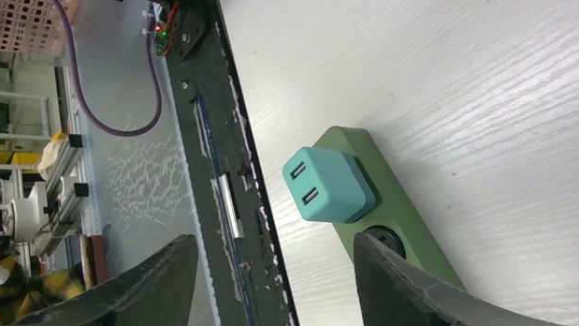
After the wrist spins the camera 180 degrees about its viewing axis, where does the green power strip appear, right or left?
Left.
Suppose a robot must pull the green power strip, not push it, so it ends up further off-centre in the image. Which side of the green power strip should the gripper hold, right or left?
Right.
